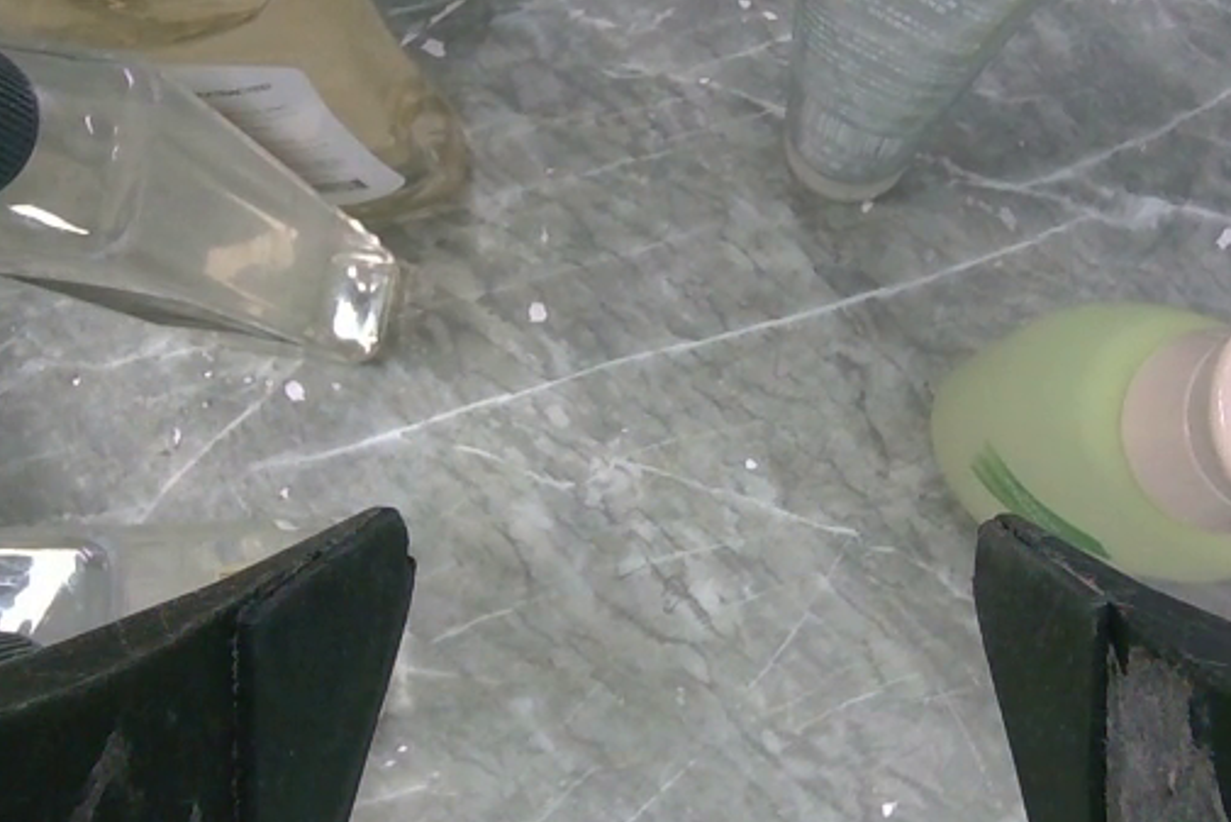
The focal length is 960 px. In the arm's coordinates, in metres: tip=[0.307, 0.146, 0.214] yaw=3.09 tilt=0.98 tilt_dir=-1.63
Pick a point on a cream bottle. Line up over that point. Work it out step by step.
Cream bottle: pixel (223, 54)
Spot straight below the gripper: (714, 515)
Error right in the picture ≈ -0.118 m
Error up in the picture ≈ 0.110 m
Picture right, in the arm's axes = (cos(yaw), sin(yaw)) = (cos(3.09), sin(3.09)) = (-0.999, 0.052)
Picture up, in the arm's axes = (-sin(yaw), cos(yaw)) = (-0.052, -0.999)
Move = error right × picture right + error up × picture up = -0.118 × (-0.999, 0.052) + 0.110 × (-0.052, -0.999) = (0.112, -0.116) m
New position = tip + move = (0.307, 0.146) + (0.112, -0.116) = (0.419, 0.030) m
Distance to move = √(0.112² + (-0.116)²) = 0.161 m
Already lined up (within 0.02 m)? 0.161 ≥ 0.02, so no
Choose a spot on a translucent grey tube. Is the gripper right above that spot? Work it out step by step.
Translucent grey tube: pixel (929, 6)
Spot straight below the gripper: (714, 515)
Error right in the picture ≈ 0.054 m
Error up in the picture ≈ 0.126 m
Picture right, in the arm's axes = (cos(yaw), sin(yaw)) = (cos(3.09), sin(3.09)) = (-0.999, 0.052)
Picture up, in the arm's axes = (-sin(yaw), cos(yaw)) = (-0.052, -0.999)
Move = error right × picture right + error up × picture up = 0.054 × (-0.999, 0.052) + 0.126 × (-0.052, -0.999) = (-0.060, -0.123) m
New position = tip + move = (0.307, 0.146) + (-0.060, -0.123) = (0.247, 0.023) m
Distance to move = √((-0.060)² + (-0.123)²) = 0.137 m
Lined up (within 0.02 m)? 0.137 ≥ 0.02, so no
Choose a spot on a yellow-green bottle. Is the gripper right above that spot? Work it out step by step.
Yellow-green bottle: pixel (1064, 445)
Spot straight below the gripper: (714, 515)
Error right in the picture ≈ 0.089 m
Error up in the picture ≈ 0.019 m
Picture right, in the arm's axes = (cos(yaw), sin(yaw)) = (cos(3.09), sin(3.09)) = (-0.999, 0.052)
Picture up, in the arm's axes = (-sin(yaw), cos(yaw)) = (-0.052, -0.999)
Move = error right × picture right + error up × picture up = 0.089 × (-0.999, 0.052) + 0.019 × (-0.052, -0.999) = (-0.090, -0.014) m
New position = tip + move = (0.307, 0.146) + (-0.090, -0.014) = (0.217, 0.132) m
Distance to move = √((-0.090)² + (-0.014)²) = 0.091 m
Lined up (within 0.02 m)? 0.091 ≥ 0.02, so no
